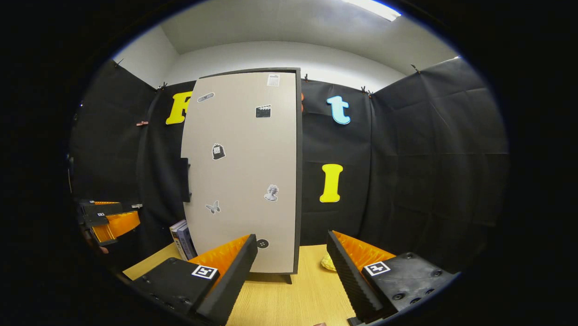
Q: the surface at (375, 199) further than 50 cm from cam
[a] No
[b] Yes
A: b
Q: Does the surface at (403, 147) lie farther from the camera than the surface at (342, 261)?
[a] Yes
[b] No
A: a
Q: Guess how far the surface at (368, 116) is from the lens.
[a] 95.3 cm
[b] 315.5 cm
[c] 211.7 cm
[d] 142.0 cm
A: a
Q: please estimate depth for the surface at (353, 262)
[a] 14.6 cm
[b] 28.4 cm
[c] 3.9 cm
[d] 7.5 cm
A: d
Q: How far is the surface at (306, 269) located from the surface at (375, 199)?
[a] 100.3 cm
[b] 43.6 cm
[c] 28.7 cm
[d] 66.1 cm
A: d
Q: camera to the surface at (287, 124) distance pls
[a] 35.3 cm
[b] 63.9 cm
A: a
